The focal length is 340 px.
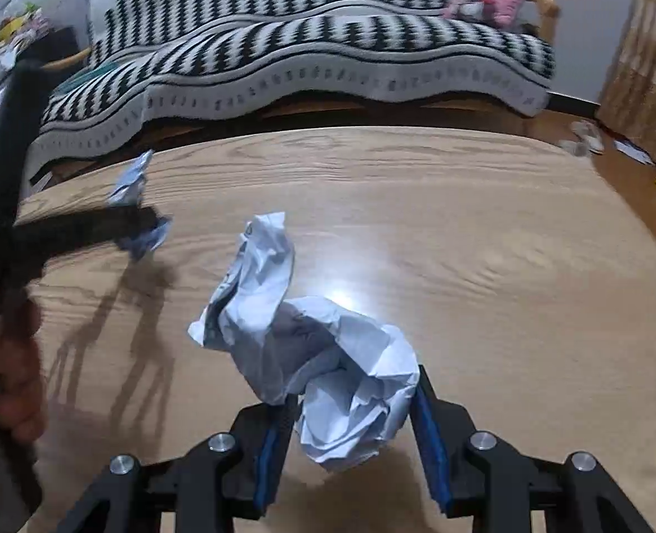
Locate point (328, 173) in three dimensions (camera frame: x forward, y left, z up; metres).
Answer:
(0.301, 0.001, 0.084)

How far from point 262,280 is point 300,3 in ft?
4.239

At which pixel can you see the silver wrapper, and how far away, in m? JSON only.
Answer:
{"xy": [131, 184], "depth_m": 0.237}

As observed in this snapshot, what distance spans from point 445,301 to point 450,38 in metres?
0.776

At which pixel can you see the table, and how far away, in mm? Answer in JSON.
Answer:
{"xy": [519, 265], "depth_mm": 213}

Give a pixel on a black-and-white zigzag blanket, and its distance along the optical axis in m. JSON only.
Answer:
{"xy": [351, 42], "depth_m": 0.679}

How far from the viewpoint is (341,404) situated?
0.089 m

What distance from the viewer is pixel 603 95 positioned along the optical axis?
1280mm

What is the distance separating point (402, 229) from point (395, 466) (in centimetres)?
16.2

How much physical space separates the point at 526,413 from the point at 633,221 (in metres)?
0.251

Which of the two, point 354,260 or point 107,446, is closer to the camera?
point 107,446

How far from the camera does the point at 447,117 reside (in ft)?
2.654

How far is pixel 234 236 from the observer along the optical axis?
0.257m

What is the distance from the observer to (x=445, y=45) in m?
0.664

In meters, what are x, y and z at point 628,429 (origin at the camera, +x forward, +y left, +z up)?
(0.124, -0.176, -0.092)

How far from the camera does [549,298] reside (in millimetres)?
192

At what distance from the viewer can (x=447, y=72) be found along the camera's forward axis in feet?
2.314

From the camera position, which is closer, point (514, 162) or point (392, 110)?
point (514, 162)

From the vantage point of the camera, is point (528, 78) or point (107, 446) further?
point (528, 78)

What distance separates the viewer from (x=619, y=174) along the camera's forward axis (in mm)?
1044
